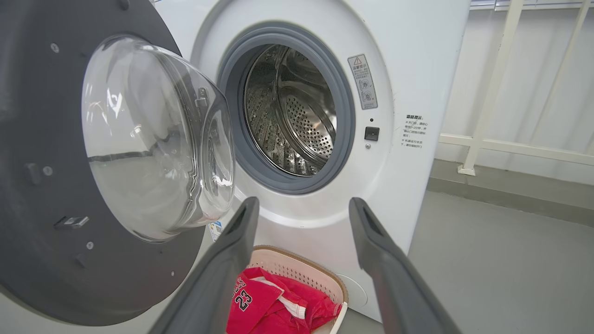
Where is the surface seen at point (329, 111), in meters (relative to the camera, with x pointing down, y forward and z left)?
(-0.263, 0.797, -0.115)

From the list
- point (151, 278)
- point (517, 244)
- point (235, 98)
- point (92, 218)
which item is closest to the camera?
point (92, 218)

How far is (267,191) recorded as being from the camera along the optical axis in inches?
23.39

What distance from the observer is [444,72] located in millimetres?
292

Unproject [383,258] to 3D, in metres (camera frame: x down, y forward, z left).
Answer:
(0.024, 0.074, -0.028)

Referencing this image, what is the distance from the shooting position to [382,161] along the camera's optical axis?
0.40 m

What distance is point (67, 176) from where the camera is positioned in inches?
7.84

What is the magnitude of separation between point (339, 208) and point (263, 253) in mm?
277

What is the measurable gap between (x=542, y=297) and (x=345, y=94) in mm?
836

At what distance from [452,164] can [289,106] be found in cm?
97.8

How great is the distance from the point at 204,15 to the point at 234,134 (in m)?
0.26

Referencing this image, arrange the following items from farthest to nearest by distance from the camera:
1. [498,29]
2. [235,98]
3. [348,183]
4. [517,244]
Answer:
[498,29] > [517,244] > [235,98] > [348,183]

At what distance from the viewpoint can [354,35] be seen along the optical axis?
13.39 inches

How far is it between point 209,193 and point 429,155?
34.5cm

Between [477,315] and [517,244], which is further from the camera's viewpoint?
[517,244]

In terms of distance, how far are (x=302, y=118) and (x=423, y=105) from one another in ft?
1.98

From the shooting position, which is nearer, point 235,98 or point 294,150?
point 235,98

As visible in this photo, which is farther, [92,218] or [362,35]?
[362,35]

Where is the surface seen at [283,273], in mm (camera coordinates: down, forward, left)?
(247, 637, 36)

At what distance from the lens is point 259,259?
0.64 meters

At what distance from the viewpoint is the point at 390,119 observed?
0.36 meters

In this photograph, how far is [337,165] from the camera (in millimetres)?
451

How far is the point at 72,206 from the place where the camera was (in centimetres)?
20.3
